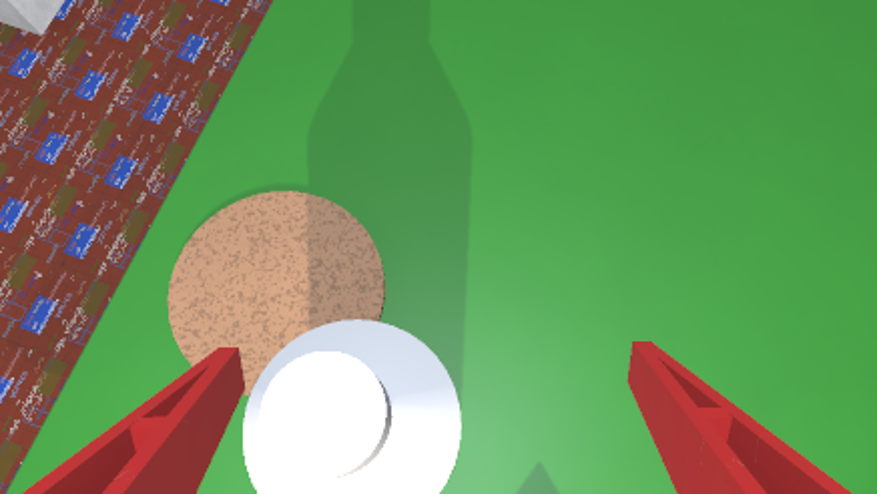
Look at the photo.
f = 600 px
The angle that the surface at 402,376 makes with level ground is 54 deg.
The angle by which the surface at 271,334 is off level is 0 deg.
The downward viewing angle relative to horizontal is 69 deg.
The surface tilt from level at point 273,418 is 0 deg.
